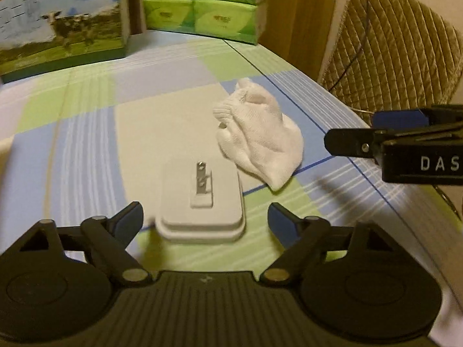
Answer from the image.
Estimate the white charger's real width, not how big it looks in the image. In centimeters, please. Roughly is fine.
=> 6
Where along the depth axis is the white cloth, counting from the camera, in centimeters? Roughly is fine.
=> 20
